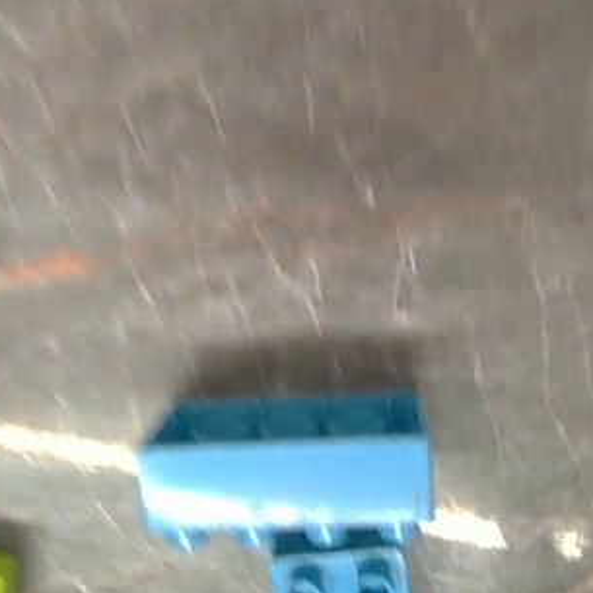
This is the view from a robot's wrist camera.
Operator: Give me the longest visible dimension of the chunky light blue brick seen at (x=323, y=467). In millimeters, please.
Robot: about 63 millimeters
